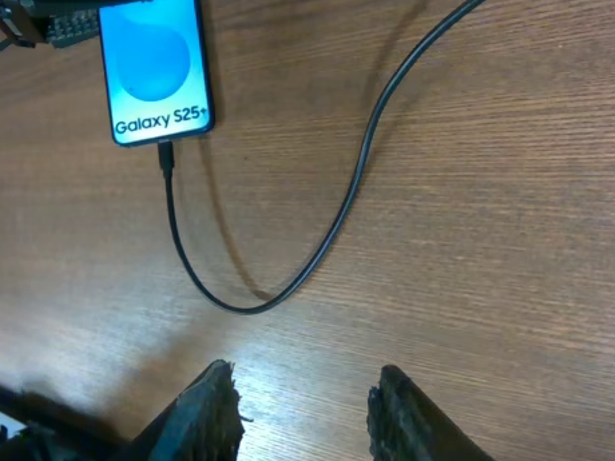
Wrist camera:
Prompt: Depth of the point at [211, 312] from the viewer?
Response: 31.3 centimeters

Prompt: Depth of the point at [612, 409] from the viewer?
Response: 19.2 centimeters

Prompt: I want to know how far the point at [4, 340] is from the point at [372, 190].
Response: 45.7 centimeters

